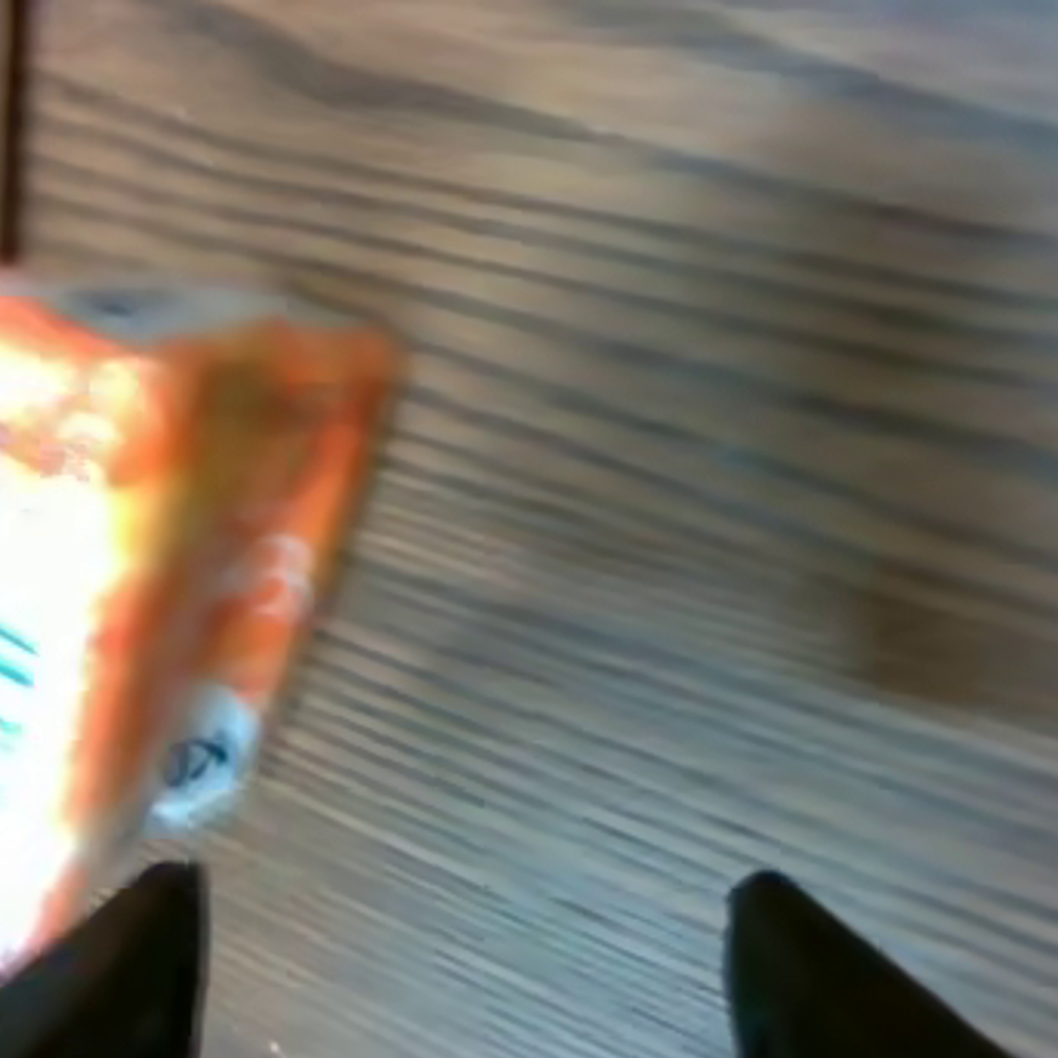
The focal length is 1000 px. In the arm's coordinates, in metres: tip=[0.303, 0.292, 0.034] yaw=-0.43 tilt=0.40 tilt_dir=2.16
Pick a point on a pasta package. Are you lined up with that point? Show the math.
Pasta package: at (97, 504)
Going straight down, the gripper lands at: (583, 748)
Offset right in the image ≈ -0.034 m
Offset up in the image ≈ 0.040 m
Image right, in the arm's axes = (cos(yaw), sin(yaw)) = (cos(-0.43), sin(-0.43)) = (0.909, -0.417)
Image up, in the arm's axes = (-sin(yaw), cos(yaw)) = (0.417, 0.909)
Move = offset right × image right + offset up × image up = -0.034 × (0.909, -0.417) + 0.040 × (0.417, 0.909) = (-0.014, 0.051) m
Target = tip + move = (0.303, 0.292) + (-0.014, 0.051) = (0.289, 0.343) m
Length of the move = √((-0.014)² + 0.051²) = 0.053 m
Lined up (within 0.02 m)? 0.053 ≥ 0.02, so no
